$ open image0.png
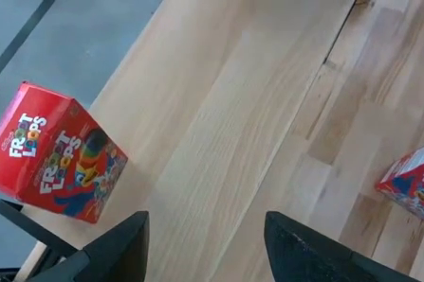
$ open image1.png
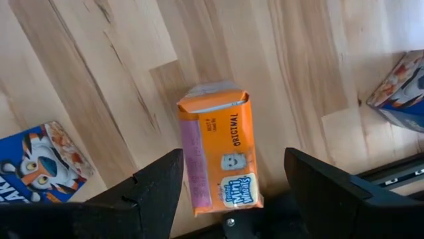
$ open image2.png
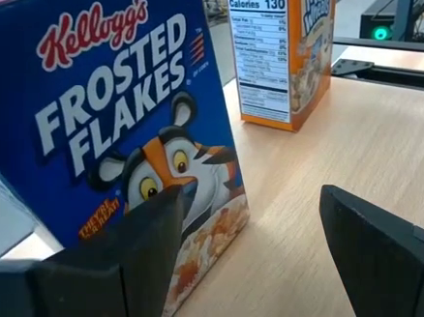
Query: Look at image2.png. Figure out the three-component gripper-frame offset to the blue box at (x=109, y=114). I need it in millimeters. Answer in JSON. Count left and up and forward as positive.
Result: {"left_mm": 40, "up_mm": 36, "forward_mm": -19}
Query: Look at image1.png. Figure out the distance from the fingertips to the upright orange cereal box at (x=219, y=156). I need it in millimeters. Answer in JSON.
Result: {"result_mm": 13}
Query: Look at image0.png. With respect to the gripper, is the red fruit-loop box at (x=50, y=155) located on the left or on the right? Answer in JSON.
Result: {"result": "left"}
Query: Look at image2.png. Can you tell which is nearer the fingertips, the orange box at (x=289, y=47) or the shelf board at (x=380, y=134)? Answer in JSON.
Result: {"result": "orange box"}
